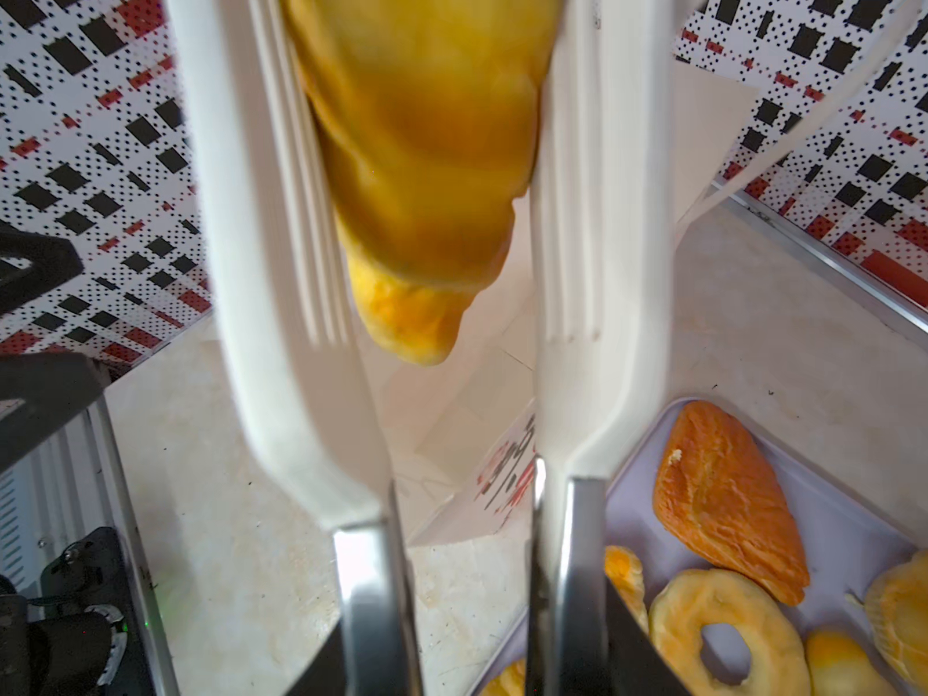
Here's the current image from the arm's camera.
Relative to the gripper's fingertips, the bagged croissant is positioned 0.8 cm left, 9.5 cm up and 1.4 cm forward.
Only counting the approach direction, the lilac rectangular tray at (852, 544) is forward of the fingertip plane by 14.1 cm.
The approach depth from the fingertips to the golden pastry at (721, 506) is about 14.5 cm.
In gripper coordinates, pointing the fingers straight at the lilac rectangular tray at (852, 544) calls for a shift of 29.5 cm right and 18.5 cm down.
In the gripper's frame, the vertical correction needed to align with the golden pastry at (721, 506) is 14.9 cm down.
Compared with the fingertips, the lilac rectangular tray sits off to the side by 29.5 cm right.
